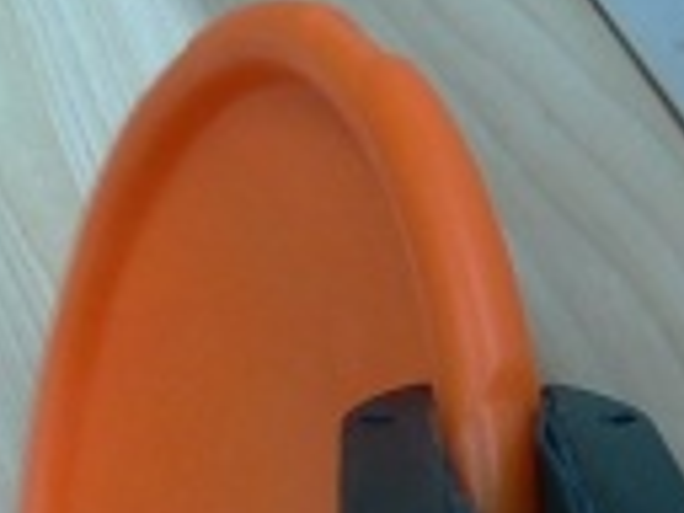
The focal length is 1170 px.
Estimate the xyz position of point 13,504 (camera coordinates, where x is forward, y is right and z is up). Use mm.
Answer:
(227, -64, -49)

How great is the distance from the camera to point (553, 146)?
0.877ft

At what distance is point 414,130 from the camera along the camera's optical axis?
125 millimetres

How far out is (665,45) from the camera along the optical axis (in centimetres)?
25.8

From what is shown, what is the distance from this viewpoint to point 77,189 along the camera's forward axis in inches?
10.17

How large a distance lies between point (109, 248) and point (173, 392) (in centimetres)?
3.2

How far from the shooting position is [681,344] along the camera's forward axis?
9.67 inches

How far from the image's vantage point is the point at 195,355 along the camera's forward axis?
0.645 feet

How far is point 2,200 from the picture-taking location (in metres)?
0.257

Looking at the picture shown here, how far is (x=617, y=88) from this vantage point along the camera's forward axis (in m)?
0.275

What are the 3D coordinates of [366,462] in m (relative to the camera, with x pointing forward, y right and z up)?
(0.094, 0.002, -0.017)

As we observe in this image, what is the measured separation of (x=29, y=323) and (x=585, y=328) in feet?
0.383

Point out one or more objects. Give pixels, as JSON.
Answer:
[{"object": "plate", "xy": [253, 403]}]
